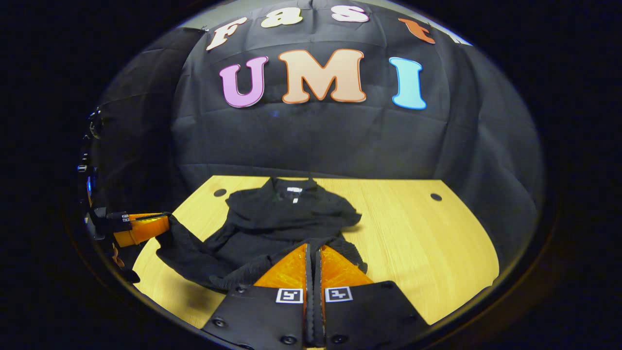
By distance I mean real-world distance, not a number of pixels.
what is distance between the spot at (356, 229) and the spot at (431, 220) Answer: 24 centimetres
Which of the spot at (181, 157) or the spot at (392, 258) is the shorter distance from the camera? Answer: the spot at (392, 258)
What is the distance between the camera and the spot at (197, 132)? Answer: 70 centimetres
Not the pixel distance, the real one: how far is the spot at (197, 132) from the spot at (434, 143)? Answer: 124 centimetres
By how much does the camera's distance to the spot at (286, 174) exceed its distance to the spot at (356, 229)? Answer: 43 centimetres
When you look at this photo, can you tell me which of the two, the spot at (434, 143) or the spot at (431, 220), is positioned farther away from the camera that took it? Answer: the spot at (434, 143)
